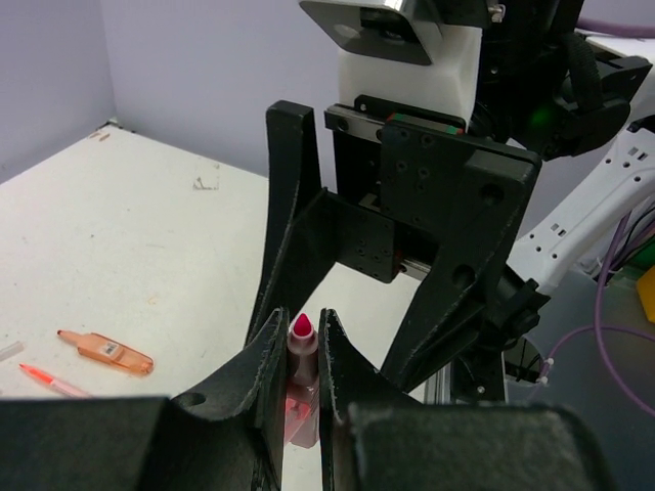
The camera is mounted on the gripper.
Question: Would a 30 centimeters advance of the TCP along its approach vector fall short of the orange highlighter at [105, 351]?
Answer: nope

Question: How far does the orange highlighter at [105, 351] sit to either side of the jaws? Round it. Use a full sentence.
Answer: In the left-right direction, the orange highlighter at [105, 351] is displaced from the claw by 25 centimeters left.

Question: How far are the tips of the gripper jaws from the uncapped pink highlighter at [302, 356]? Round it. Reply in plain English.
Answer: Straight-line range from the fingertips to the uncapped pink highlighter at [302, 356]: 3 centimeters.

